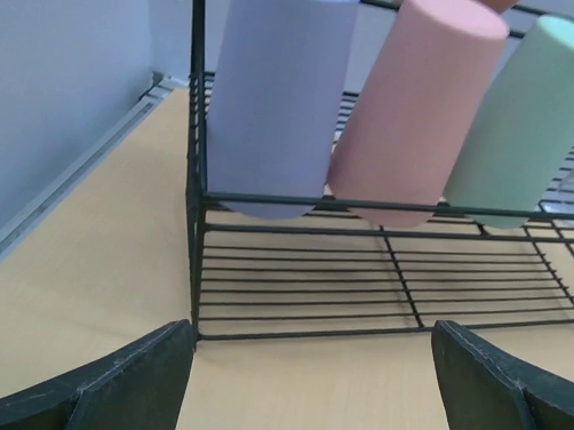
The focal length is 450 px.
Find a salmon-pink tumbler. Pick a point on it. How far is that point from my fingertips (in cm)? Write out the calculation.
Where the fingertips would meet: pixel (312, 329), depth ≈ 14.9 cm
Salmon-pink tumbler: pixel (397, 151), depth ≈ 26.7 cm
Ahead = object depth - fingertip depth = 26.7 - 14.9 = 11.8 cm
Right of the fingertips ≈ 4.6 cm
Down from the fingertips ≈ -9.3 cm
Distance = √(ahead² + right² + down²) = √(11.8² + 4.6² + (-9.3)²) = 15.7 cm
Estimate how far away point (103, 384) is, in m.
0.093
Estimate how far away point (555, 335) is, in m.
0.489
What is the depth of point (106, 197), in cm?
45.1
